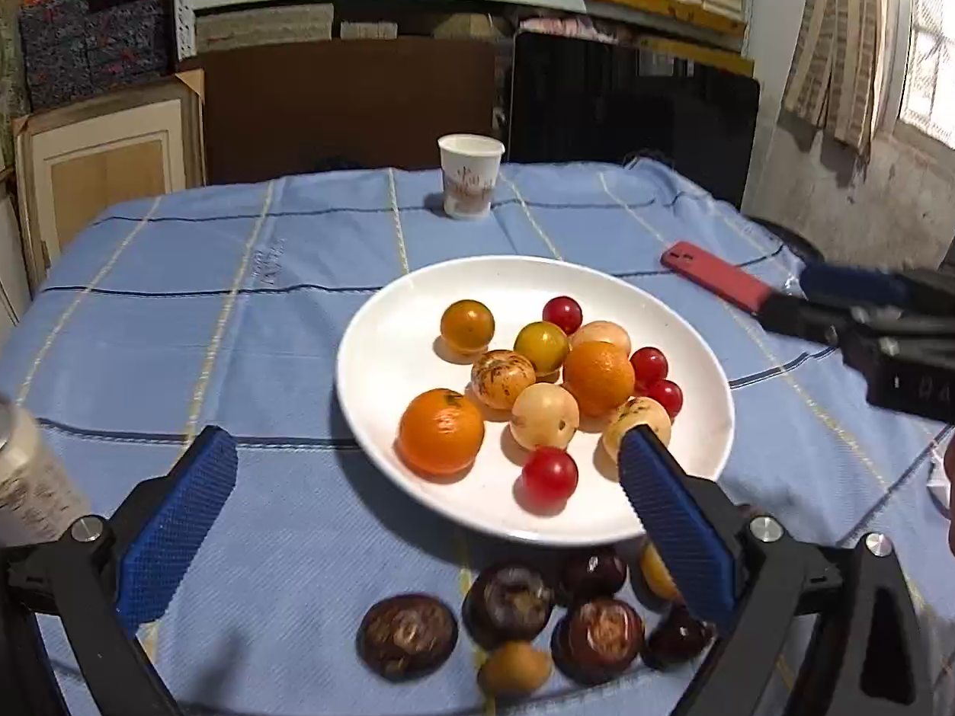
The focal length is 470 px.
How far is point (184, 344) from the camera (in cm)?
32.8
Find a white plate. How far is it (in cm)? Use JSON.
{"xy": [388, 361], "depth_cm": 30.4}
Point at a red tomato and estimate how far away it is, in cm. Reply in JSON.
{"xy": [562, 309], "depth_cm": 33.1}
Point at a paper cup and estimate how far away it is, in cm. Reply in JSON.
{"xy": [469, 158], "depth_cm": 47.5}
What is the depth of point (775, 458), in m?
0.249
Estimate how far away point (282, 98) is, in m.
1.147
